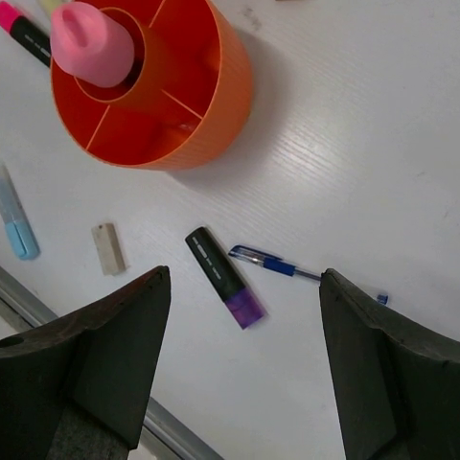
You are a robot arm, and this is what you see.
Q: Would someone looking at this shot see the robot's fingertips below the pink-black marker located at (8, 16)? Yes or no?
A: Yes.
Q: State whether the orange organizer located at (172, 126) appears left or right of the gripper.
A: Left, I think.
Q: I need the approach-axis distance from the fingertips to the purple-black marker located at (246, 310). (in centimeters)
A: Still 8.5 cm.
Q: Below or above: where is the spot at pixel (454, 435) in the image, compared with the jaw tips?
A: In the image, the spot at pixel (454, 435) is below the jaw tips.
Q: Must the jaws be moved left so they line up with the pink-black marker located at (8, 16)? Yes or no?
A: Yes
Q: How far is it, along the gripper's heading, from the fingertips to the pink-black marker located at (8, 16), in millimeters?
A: 352 mm from the fingertips.
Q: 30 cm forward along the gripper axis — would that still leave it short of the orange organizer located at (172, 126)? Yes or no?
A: No
